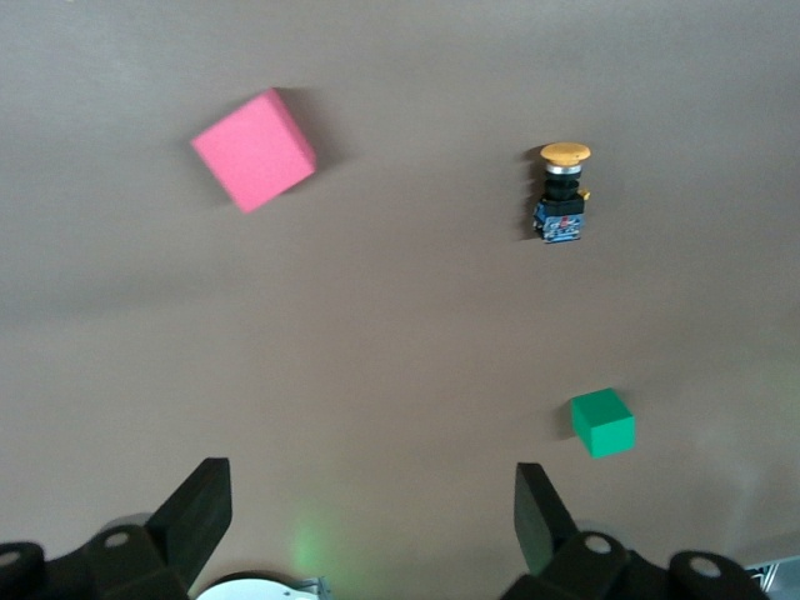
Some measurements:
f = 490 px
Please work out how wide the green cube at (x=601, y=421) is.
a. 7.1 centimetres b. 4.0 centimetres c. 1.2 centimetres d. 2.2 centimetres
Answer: a.
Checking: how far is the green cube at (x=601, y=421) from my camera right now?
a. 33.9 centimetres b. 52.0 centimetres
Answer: b.
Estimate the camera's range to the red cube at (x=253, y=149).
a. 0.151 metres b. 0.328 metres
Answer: b.
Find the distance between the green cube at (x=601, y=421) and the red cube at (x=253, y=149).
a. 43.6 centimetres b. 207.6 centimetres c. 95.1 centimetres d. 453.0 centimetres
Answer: a.
